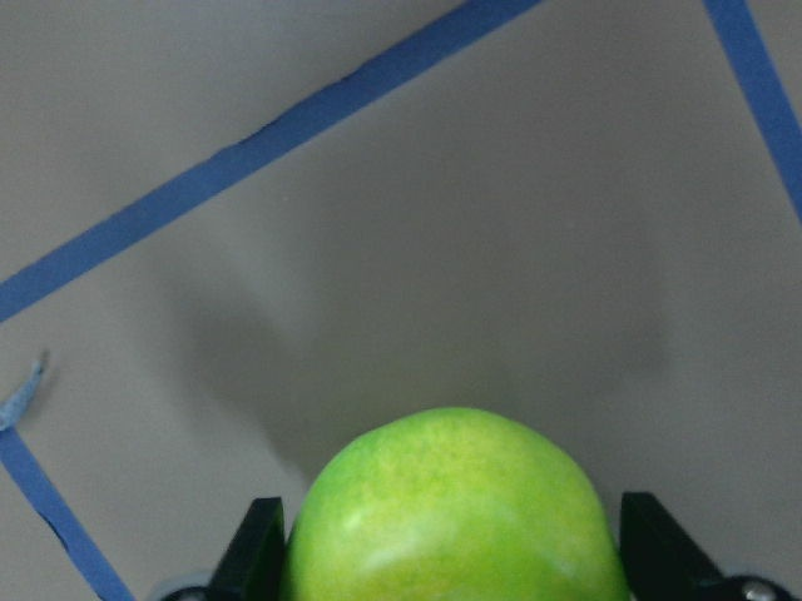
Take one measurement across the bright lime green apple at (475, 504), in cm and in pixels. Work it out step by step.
True size: about 7.5 cm
Opposite edges: (303, 504), (600, 504)
Apparent size = 600 - 303 = 297 px
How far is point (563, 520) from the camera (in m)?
0.134
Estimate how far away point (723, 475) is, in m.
0.178
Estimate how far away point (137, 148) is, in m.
0.162
